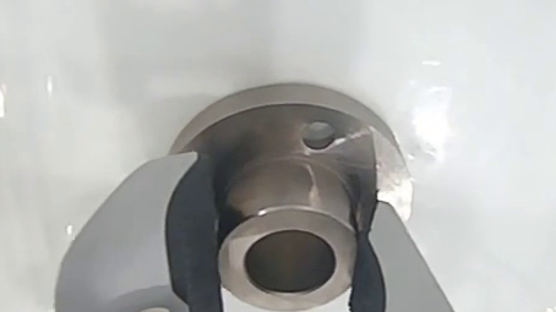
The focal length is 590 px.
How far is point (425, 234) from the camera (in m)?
0.141
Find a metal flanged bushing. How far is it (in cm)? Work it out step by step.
Position in the image: (304, 163)
Edge pixels: (263, 88), (340, 294)
Size in pixels = sqrt((340 - 263)**2 + (294 - 88)**2) = 220 px
Physical size ~ 4.3 cm
Distance from the camera = focal length * physical size / size in pixels = 590 * 4.3 / 220 = 11.5 cm
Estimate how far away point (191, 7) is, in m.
0.105
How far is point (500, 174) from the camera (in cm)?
13.1
